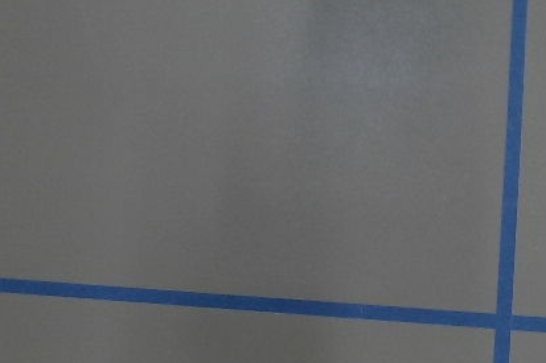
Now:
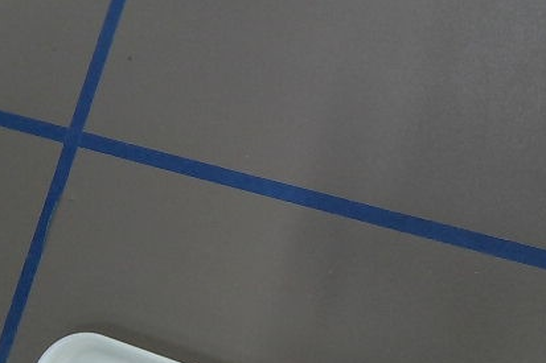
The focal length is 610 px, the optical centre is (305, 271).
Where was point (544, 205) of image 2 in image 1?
[323, 267]
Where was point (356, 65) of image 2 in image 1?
[157, 178]
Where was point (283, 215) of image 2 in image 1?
[119, 313]
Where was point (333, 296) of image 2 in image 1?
out of view
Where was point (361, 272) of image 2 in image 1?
[192, 348]
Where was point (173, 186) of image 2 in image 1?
[20, 305]
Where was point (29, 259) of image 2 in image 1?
out of view
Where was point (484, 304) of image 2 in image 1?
[293, 353]
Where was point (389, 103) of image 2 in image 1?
[189, 206]
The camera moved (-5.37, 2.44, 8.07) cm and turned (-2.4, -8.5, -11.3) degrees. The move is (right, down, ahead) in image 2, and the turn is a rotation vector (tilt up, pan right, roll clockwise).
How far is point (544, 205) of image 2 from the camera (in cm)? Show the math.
In image 1: (323, 267)
Lens distortion: small
With the camera's turn undone = (323, 267) rotated by (2.4, 8.5, 11.3) degrees = (417, 254)
Shift in x = 417 - 544 = -127 px
Pixels from centre = 417 - 305 = 112 px
Depth = (focal length * move right - pixels from centre * move ahead) / shift = (610 * (-5.37) - 112 * 8.07) / (-127) = (-3275.7 - 903.84) / (-127) = -4179.54 / (-127) = 32.9 cm
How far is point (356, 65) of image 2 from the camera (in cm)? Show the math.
In image 1: (157, 178)
Lens distortion: small
With the camera's turn undone = (157, 178) rotated by (2.4, 8.5, 11.3) degrees = (272, 136)
Shift in x = 272 - 356 = -84 px
Pixels from centre = 272 - 305 = -33 px
Depth = (focal length * move right - pixels from centre * move ahead) / shift = (610 * (-5.37) - (-33) * 8.07) / (-84) = (-3275.7 - (-266.31)) / (-84) = -3009.39 / (-84) = 35.8 cm
